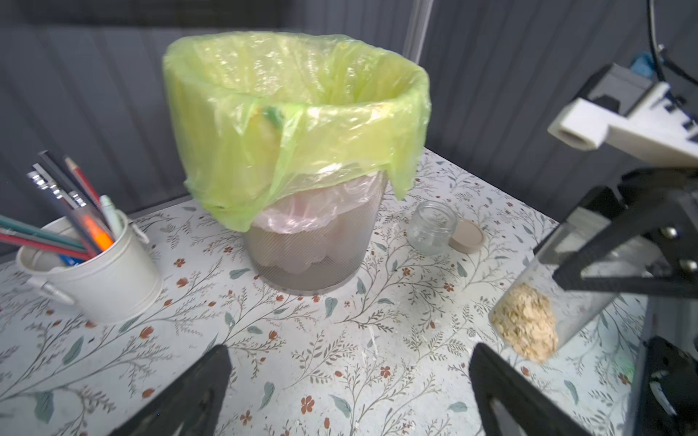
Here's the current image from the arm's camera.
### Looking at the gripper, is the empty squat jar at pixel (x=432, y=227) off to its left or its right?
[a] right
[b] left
a

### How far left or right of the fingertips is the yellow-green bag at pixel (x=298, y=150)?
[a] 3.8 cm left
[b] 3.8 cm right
a

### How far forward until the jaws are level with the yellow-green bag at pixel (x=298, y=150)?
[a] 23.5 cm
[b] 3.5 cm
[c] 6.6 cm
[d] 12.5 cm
d

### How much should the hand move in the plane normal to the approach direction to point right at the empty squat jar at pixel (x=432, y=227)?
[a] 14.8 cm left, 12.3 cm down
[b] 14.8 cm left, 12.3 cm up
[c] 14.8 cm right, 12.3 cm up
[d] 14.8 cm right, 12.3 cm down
d

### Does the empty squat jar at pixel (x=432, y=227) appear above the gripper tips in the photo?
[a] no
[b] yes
b

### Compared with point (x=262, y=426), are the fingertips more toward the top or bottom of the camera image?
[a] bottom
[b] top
b

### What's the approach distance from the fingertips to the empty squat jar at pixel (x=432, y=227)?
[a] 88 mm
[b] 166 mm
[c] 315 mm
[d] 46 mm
c

